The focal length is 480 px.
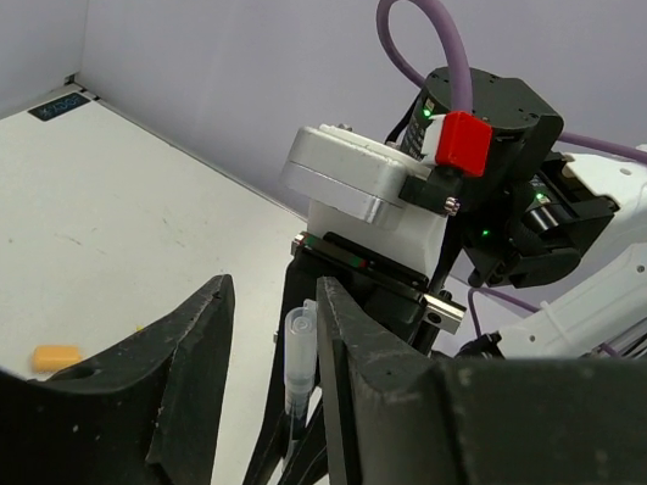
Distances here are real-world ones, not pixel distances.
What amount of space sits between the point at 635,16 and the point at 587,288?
343 mm

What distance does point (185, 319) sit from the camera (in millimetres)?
103

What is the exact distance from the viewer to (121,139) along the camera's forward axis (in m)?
0.747

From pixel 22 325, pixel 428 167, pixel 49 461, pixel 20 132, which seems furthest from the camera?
pixel 20 132

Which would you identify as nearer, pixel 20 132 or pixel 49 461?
pixel 49 461

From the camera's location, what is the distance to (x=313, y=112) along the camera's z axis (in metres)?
0.757

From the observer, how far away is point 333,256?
0.207m

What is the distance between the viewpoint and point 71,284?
1.732ft

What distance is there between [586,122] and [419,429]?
729 millimetres

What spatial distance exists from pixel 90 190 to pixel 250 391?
35.6 cm

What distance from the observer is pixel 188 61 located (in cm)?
76.6

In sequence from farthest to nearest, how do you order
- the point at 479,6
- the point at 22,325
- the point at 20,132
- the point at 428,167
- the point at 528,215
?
1. the point at 20,132
2. the point at 479,6
3. the point at 22,325
4. the point at 528,215
5. the point at 428,167

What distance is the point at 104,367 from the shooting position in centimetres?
7.5

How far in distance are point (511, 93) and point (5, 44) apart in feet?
2.336

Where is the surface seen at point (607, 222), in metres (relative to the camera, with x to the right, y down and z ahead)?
(0.169, -0.012, 0.295)

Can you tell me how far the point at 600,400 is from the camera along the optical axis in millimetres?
34

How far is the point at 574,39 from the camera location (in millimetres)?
612

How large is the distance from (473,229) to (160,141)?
629mm

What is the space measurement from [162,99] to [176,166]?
14.8 cm

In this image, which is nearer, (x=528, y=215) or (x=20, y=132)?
(x=528, y=215)

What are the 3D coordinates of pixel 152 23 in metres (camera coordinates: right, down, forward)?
(-0.277, -0.356, 0.749)

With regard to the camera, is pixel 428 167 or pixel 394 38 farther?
pixel 394 38

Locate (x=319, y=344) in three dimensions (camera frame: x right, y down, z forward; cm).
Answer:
(-0.1, 3.0, 14.2)
